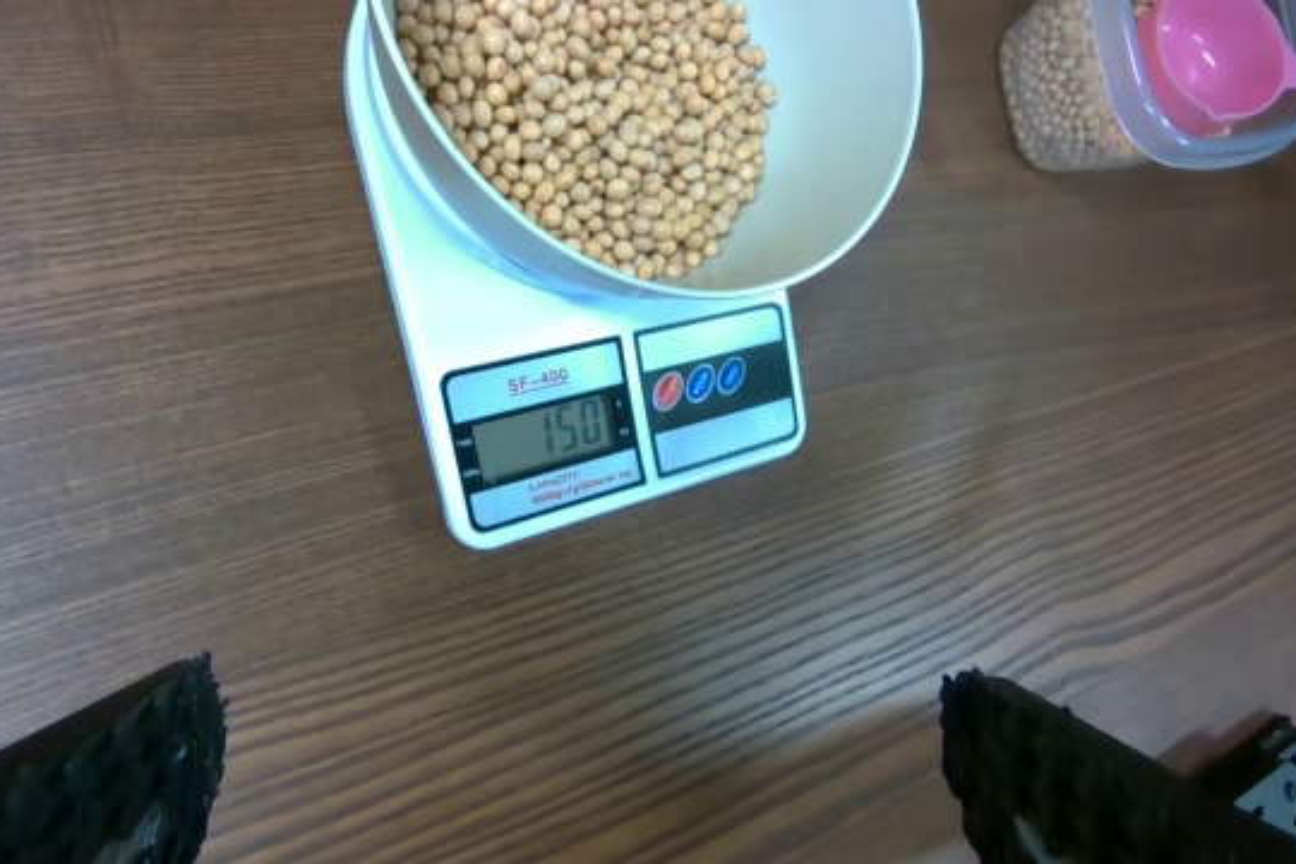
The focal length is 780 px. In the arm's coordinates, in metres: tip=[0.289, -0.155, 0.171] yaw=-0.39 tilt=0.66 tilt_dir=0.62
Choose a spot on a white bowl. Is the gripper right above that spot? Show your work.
White bowl: at (843, 44)
Where the gripper would land: (393, 574)
Gap right in the image ≈ 0.128 m
Gap up in the image ≈ 0.176 m
Image right, in the arm's axes = (cos(yaw), sin(yaw)) = (cos(-0.39), sin(-0.39)) = (0.925, -0.380)
Image up, in the arm's axes = (-sin(yaw), cos(yaw)) = (0.380, 0.925)
Move = gap right × image right + gap up × image up = 0.128 × (0.925, -0.380) + 0.176 × (0.380, 0.925) = (0.185, 0.114) m
New position = tip + move = (0.289, -0.155) + (0.185, 0.114) = (0.474, -0.041) m
Length of the move = √(0.185² + 0.114²) = 0.217 m
Lined up (within 0.02 m)? 0.217 ≥ 0.02, so no
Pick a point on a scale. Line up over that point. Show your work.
Scale: at (608, 397)
Where the gripper would land: (393, 574)
Gap right in the image ≈ 0.071 m
Gap up in the image ≈ 0.063 m
Image right, in the arm's axes = (cos(yaw), sin(yaw)) = (cos(-0.39), sin(-0.39)) = (0.925, -0.380)
Image up, in the arm's axes = (-sin(yaw), cos(yaw)) = (0.380, 0.925)
Move = gap right × image right + gap up × image up = 0.071 × (0.925, -0.380) + 0.063 × (0.380, 0.925) = (0.090, 0.031) m
New position = tip + move = (0.289, -0.155) + (0.090, 0.031) = (0.379, -0.124) m
Length of the move = √(0.090² + 0.031²) = 0.095 m
Lined up before moving (within 0.02 m)? 0.095 ≥ 0.02, so no
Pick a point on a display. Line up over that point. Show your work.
Display: at (538, 440)
Where the gripper would land: (393, 574)
Gap right in the image ≈ 0.045 m
Gap up in the image ≈ 0.046 m
Image right, in the arm's axes = (cos(yaw), sin(yaw)) = (cos(-0.39), sin(-0.39)) = (0.925, -0.380)
Image up, in the arm's axes = (-sin(yaw), cos(yaw)) = (0.380, 0.925)
Move = gap right × image right + gap up × image up = 0.045 × (0.925, -0.380) + 0.046 × (0.380, 0.925) = (0.059, 0.025) m
New position = tip + move = (0.289, -0.155) + (0.059, 0.025) = (0.348, -0.130) m
Length of the move = √(0.059² + 0.025²) = 0.064 m
Lined up before moving (within 0.02 m)? 0.064 ≥ 0.02, so no
